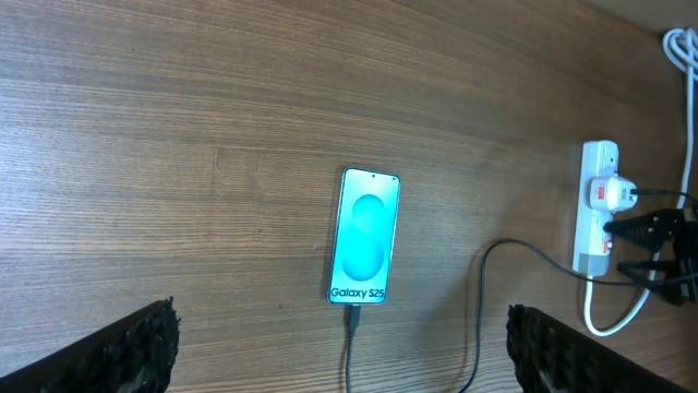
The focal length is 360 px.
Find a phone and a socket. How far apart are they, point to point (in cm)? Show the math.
Phone: pixel (369, 194), depth ≈ 38.8 cm
Socket: pixel (600, 153), depth ≈ 52.9 cm
Difference across the image ≈ 36.3 cm
Depth difference = 52.9 − 38.8 = 14.1 cm
Distance = √(difference across the image² + depth difference²) = √(36.3² + 14.1²) = 38.9 cm
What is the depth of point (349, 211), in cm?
38.1
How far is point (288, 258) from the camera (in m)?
0.362
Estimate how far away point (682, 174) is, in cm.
67.3
